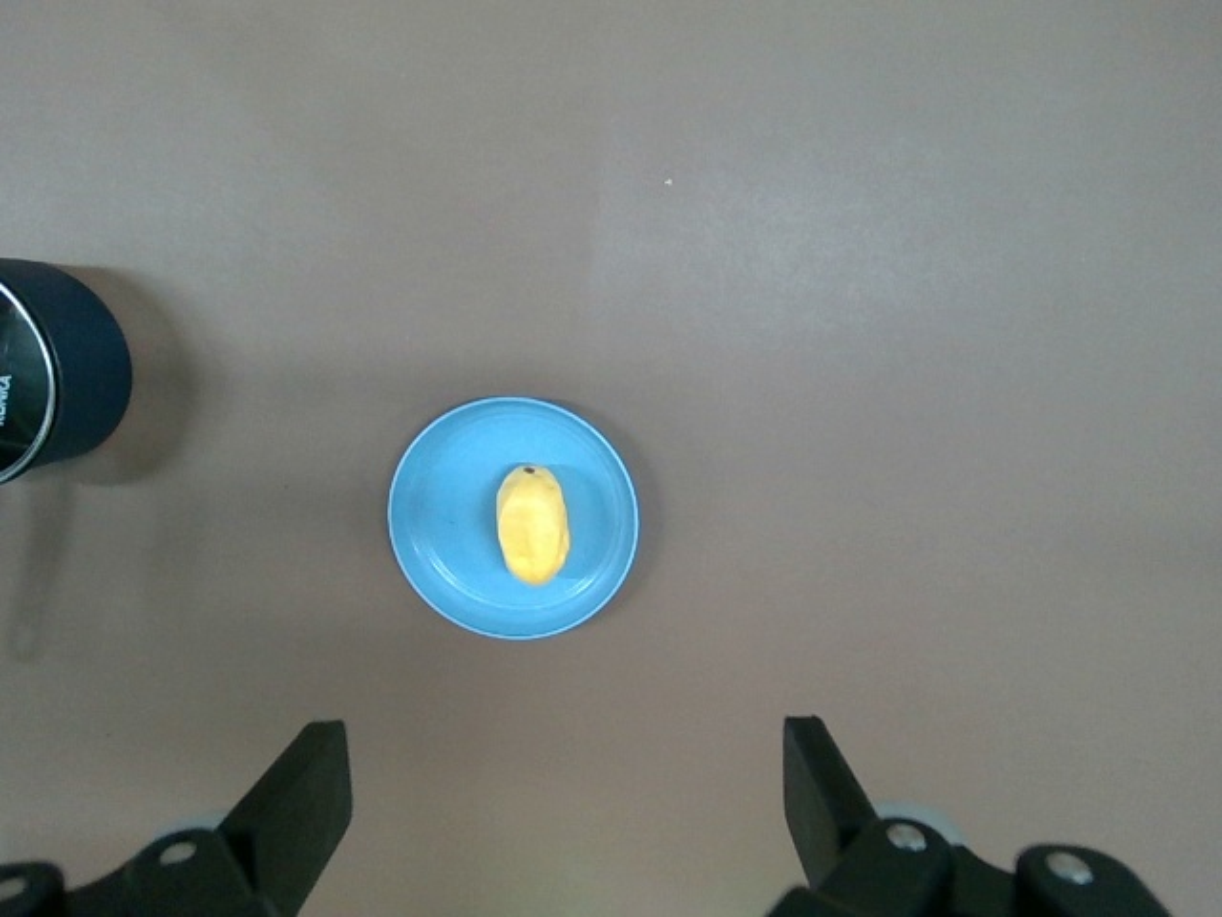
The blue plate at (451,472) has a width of 20 centimetres.
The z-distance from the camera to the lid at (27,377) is 51 centimetres.
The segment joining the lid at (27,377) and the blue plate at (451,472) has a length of 30 centimetres.
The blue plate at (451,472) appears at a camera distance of 59 centimetres.
